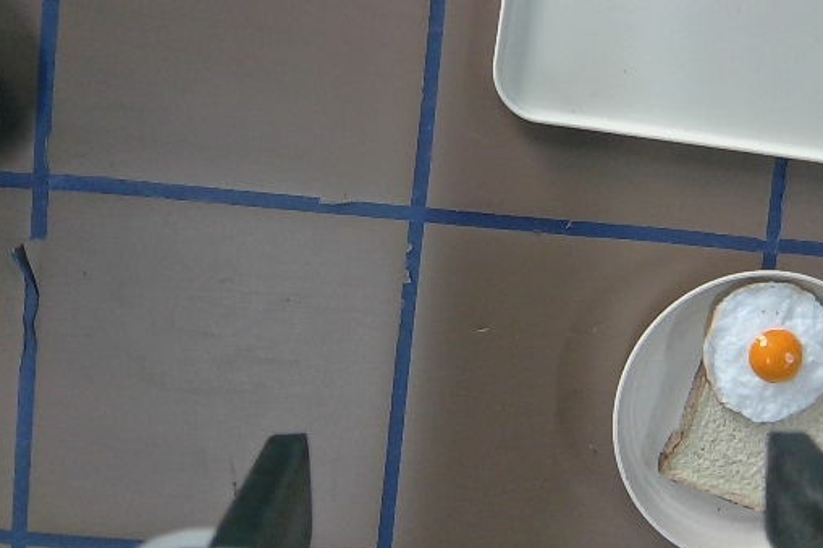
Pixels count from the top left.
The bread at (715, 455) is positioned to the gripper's right.
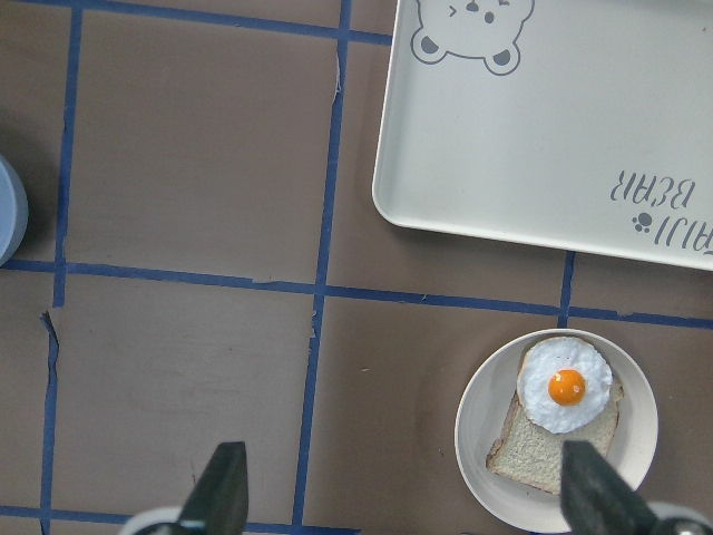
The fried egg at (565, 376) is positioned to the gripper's right.
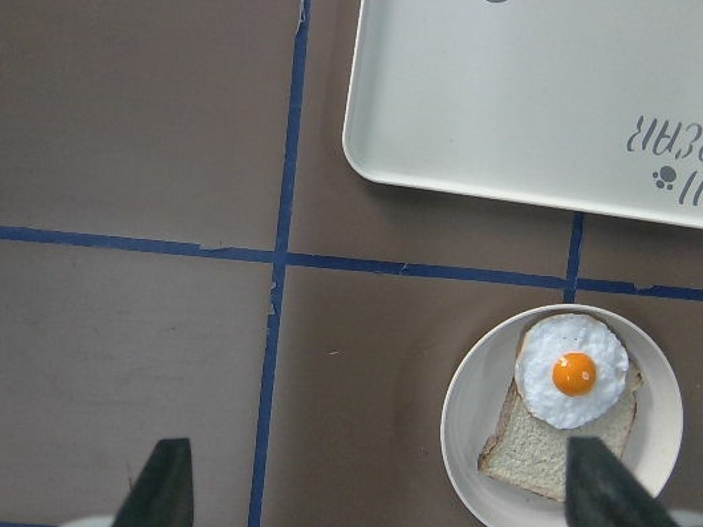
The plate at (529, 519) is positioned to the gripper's right.
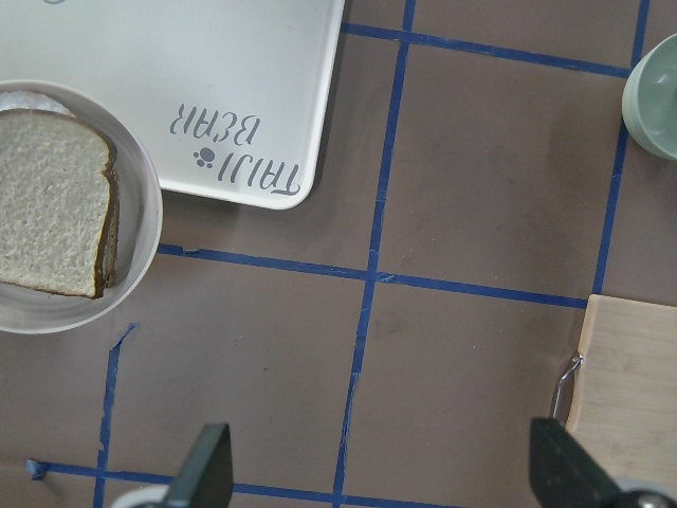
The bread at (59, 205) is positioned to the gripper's left.
